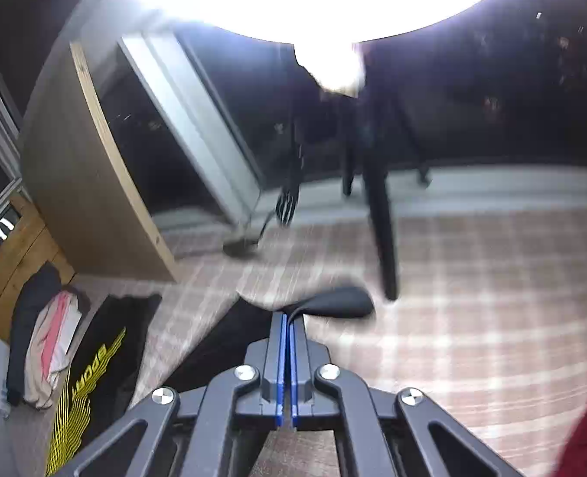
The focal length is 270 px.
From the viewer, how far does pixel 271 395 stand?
0.07m

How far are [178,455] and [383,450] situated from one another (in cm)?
5.3

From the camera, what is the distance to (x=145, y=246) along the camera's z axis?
35.4 cm

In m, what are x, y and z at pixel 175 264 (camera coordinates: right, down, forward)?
(-0.176, 0.037, 0.371)

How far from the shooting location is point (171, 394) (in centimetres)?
6.1

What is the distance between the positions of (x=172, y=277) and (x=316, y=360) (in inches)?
12.76

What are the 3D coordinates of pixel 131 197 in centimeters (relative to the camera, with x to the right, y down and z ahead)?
(-21.5, -5.8, 30.7)

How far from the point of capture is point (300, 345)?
0.09 m

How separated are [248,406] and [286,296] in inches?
7.96

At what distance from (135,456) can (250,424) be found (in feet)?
0.11

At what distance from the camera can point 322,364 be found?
8.2 centimetres

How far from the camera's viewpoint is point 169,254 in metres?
0.37

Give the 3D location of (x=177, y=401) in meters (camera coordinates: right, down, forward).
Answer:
(-0.033, 0.046, 0.060)

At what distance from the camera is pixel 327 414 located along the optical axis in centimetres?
6.2

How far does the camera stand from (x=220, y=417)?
0.05 m

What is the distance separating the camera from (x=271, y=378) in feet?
0.24

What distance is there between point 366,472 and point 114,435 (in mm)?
61
